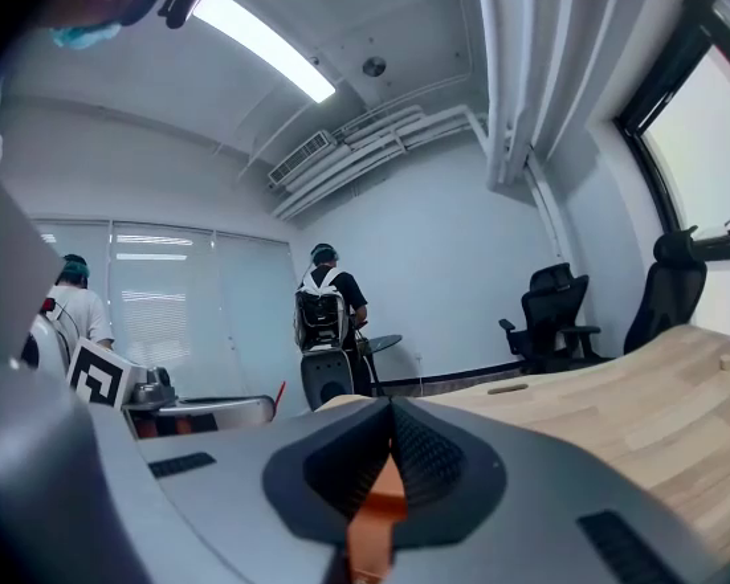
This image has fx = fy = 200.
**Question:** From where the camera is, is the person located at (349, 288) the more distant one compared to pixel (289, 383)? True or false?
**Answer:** False.

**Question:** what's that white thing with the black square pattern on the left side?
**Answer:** it's a printed black and white square marker, like the tags used for camera tracking.

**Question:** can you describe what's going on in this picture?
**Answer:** it's a wide fisheye view of a plain white room, with a dark gripper in the foreground and a light wooden surface on the right. two people are further back, one in a dark top with a pack on their back and one in white at the left edge. there are also black office chairs by the window and pipes running along the ceiling.

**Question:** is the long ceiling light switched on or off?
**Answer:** it's switched on and glowing bright white.

